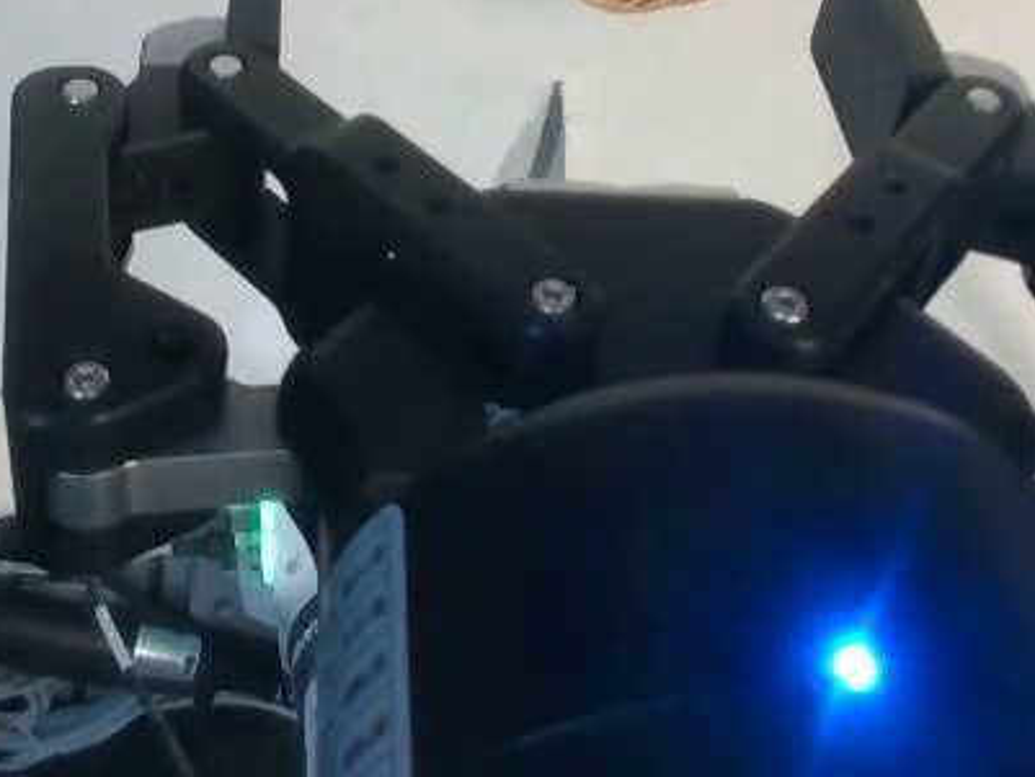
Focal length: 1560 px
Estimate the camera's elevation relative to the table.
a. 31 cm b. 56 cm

b

